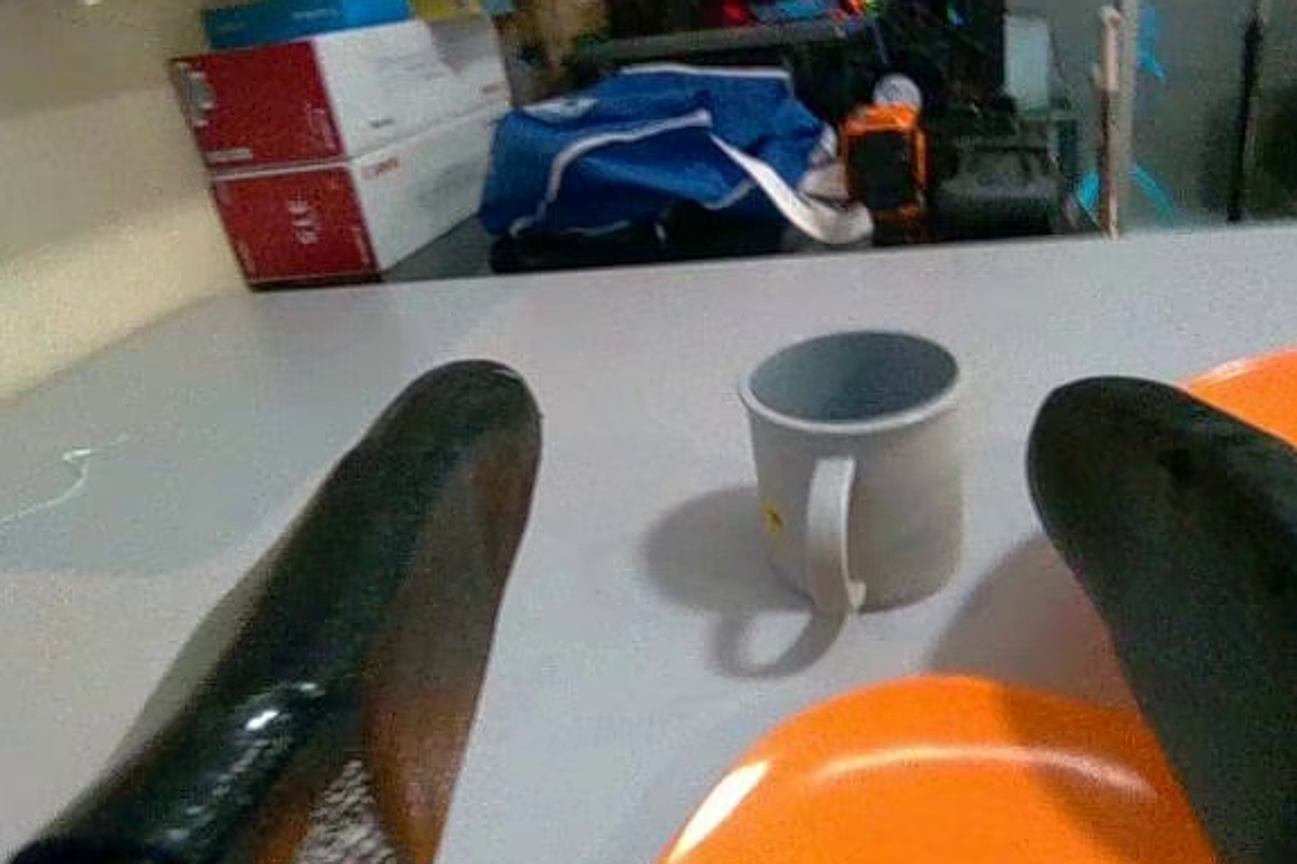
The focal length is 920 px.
What is the real-world size of the cup at 869,492 at its longest? A rough figure will do.
approximately 105 mm
the cup at 869,492 how wide
A rough figure will do.
approximately 70 mm
